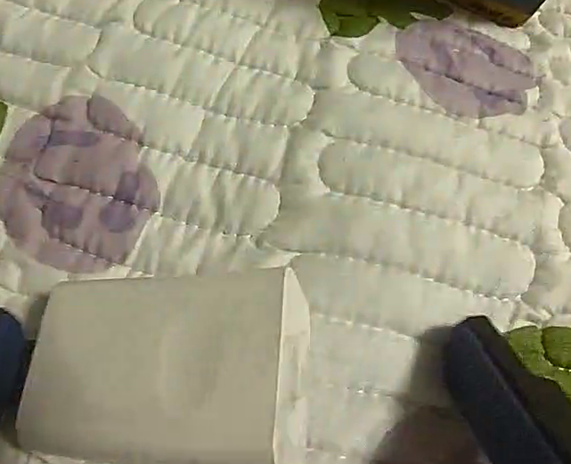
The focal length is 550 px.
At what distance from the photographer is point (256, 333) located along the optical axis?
0.09 meters

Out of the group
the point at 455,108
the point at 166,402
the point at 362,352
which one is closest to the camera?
the point at 166,402

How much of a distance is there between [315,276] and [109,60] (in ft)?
0.26

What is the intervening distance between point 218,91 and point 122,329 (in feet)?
0.23

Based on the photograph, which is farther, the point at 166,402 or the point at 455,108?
the point at 455,108

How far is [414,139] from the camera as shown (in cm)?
13.6

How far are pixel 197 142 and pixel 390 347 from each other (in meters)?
0.07

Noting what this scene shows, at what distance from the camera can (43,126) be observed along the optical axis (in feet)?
0.43

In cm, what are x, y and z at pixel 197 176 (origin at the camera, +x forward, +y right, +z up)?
(13.0, -2.1, 1.3)

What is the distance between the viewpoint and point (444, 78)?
0.14m

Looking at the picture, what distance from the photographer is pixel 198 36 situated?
0.468 ft

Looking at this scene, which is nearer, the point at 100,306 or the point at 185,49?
the point at 100,306

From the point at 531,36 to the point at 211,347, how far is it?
0.452ft

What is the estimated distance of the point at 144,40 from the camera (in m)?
0.14

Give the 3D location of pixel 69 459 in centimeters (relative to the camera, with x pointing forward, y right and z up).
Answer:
(9.4, -4.0, -4.5)

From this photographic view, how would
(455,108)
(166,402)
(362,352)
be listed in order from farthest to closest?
1. (455,108)
2. (362,352)
3. (166,402)

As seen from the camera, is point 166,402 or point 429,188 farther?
point 429,188

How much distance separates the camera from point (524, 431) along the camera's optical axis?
0.08 metres

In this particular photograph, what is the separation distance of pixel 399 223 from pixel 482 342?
1.41 inches

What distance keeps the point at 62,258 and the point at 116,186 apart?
22 millimetres

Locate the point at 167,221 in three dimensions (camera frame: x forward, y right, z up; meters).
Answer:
(0.127, -0.028, 0.002)

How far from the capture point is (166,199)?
12.8cm

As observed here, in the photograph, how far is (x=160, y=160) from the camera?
0.429 ft
